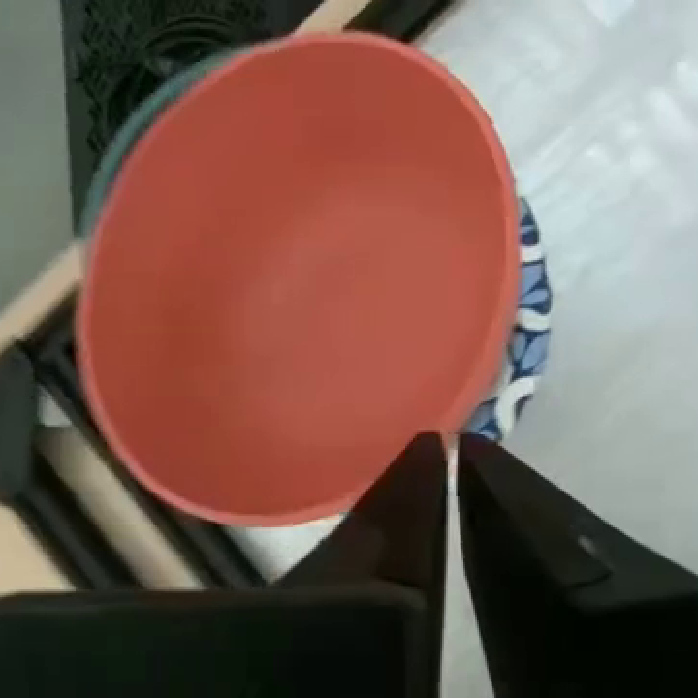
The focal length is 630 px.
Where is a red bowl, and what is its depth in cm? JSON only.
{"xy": [297, 301], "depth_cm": 22.0}
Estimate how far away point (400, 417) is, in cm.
20.1
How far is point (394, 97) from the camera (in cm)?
18.4
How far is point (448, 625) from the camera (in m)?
0.283
